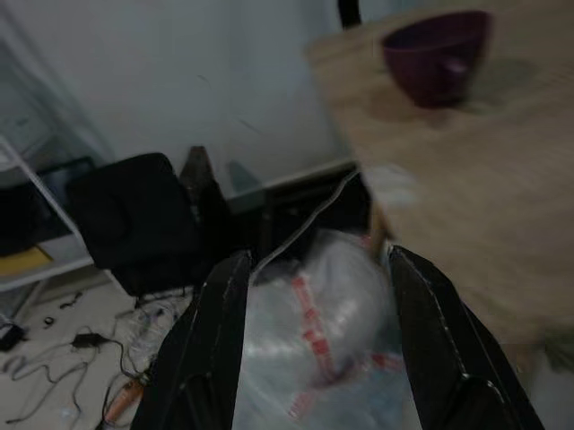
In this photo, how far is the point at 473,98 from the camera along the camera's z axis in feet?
1.098

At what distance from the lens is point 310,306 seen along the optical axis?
843 mm

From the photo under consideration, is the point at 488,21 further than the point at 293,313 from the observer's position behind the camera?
No

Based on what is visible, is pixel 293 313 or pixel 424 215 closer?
pixel 424 215

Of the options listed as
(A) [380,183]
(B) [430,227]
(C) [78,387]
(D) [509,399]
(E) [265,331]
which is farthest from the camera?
(C) [78,387]

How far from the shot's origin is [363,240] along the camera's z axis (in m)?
1.138

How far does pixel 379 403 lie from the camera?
0.786m

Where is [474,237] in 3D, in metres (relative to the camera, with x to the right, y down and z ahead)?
(0.105, 0.014, 0.208)

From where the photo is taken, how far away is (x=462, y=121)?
311 millimetres

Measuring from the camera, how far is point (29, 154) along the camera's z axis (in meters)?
1.161

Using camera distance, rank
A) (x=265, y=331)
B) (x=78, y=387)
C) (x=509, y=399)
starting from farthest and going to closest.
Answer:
(x=78, y=387)
(x=265, y=331)
(x=509, y=399)

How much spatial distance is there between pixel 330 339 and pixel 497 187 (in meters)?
0.581

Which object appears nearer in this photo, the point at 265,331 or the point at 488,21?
the point at 488,21

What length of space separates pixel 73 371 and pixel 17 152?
711 millimetres

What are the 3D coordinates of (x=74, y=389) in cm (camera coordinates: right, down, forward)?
(-66.5, 54.0, 112.4)

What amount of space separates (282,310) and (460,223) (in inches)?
26.66

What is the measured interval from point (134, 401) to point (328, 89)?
0.997 m

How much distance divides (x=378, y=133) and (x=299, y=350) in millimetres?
543

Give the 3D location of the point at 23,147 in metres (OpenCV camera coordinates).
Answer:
(-0.839, -0.210, 1.146)

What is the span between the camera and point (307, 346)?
746 millimetres

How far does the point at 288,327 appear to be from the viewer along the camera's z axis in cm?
79.8

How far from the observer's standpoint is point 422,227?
229 mm

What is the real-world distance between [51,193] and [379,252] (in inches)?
41.39
